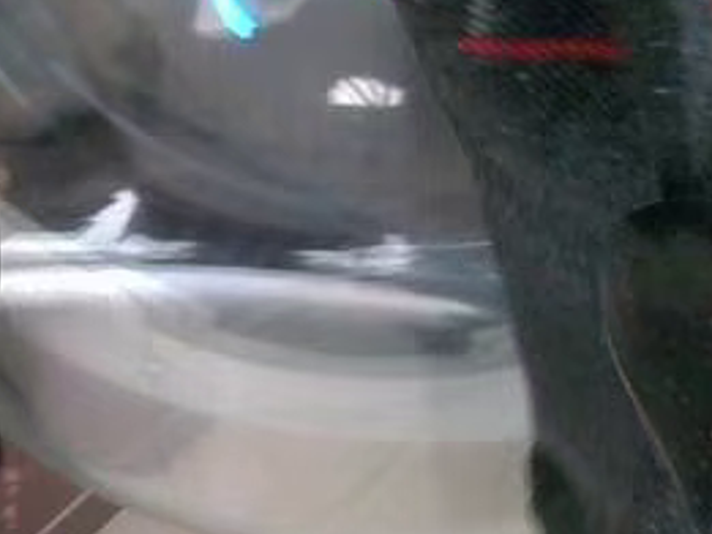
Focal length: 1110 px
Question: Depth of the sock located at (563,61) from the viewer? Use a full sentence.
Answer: The camera depth at the sock located at (563,61) is 97 mm.

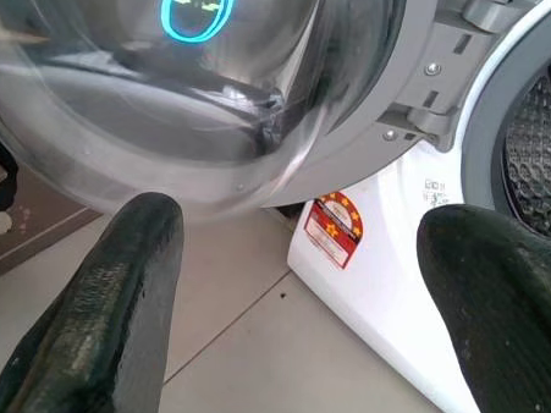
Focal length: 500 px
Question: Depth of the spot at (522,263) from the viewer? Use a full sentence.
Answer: The camera depth at the spot at (522,263) is 72 mm.

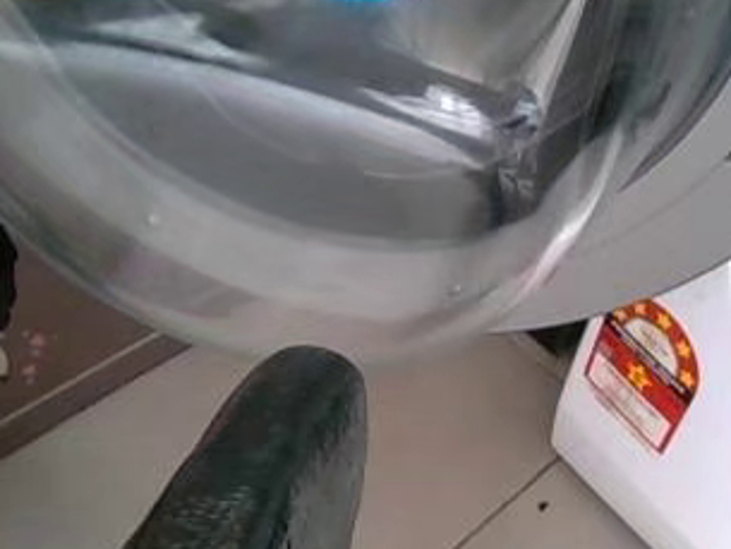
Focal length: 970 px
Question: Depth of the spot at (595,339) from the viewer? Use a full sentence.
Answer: The camera depth at the spot at (595,339) is 581 mm.

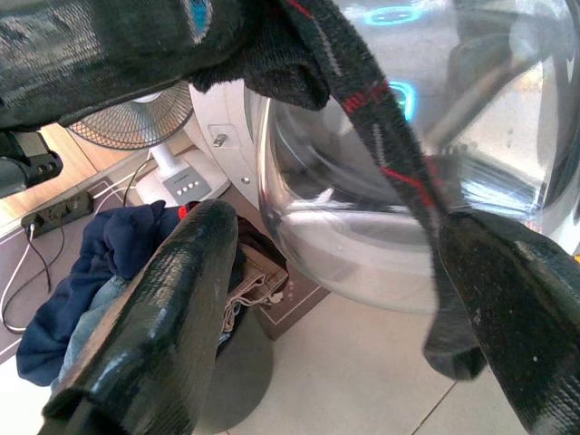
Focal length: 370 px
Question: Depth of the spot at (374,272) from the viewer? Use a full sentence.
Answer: The camera depth at the spot at (374,272) is 325 mm.

